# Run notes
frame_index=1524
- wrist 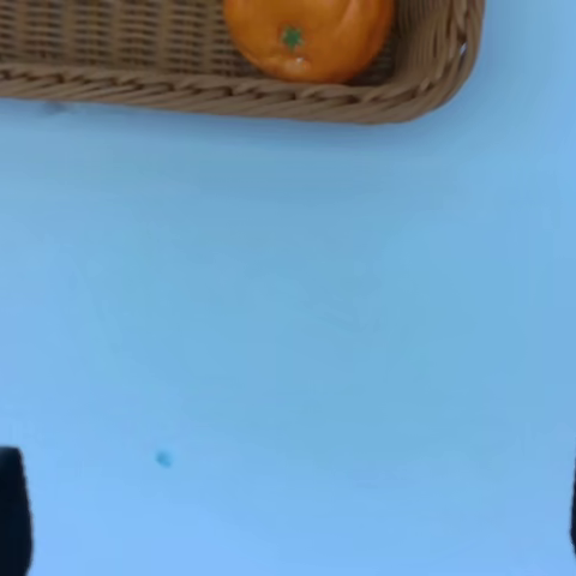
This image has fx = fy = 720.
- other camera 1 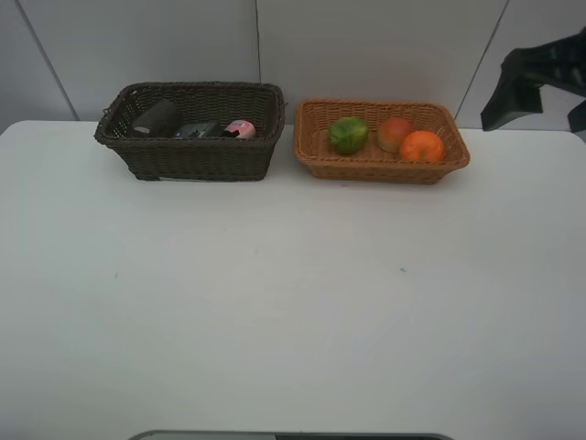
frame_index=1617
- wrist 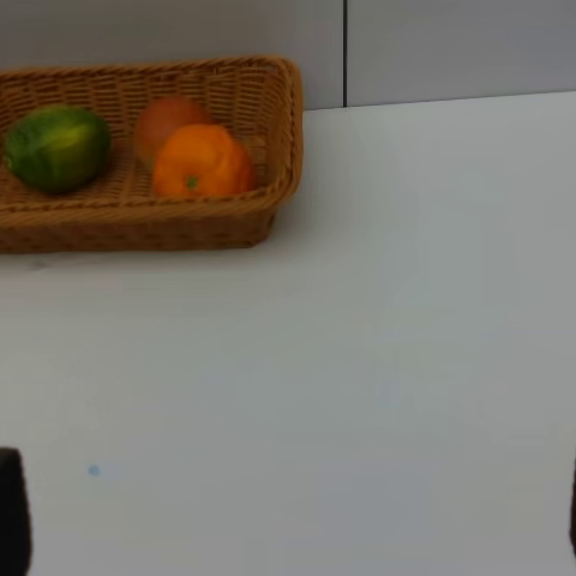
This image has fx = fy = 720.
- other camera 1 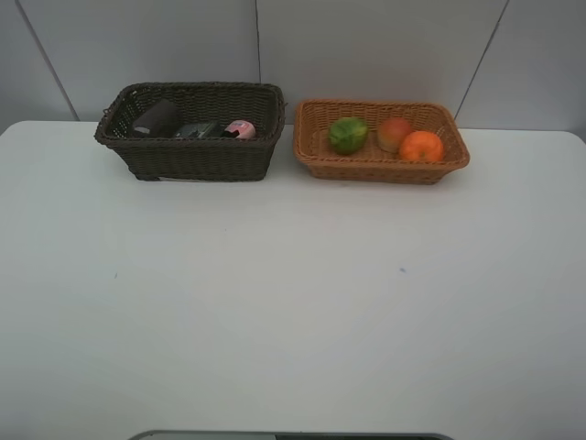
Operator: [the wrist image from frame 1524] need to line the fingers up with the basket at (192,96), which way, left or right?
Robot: Left
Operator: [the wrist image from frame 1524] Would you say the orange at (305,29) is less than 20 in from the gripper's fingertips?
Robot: Yes
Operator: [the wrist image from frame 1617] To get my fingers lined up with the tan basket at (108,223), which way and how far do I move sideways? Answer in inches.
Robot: 4.8 in to the left
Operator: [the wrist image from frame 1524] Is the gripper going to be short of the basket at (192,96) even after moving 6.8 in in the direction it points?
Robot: Yes
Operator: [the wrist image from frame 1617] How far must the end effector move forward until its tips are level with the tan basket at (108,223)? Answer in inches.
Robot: 15.6 in
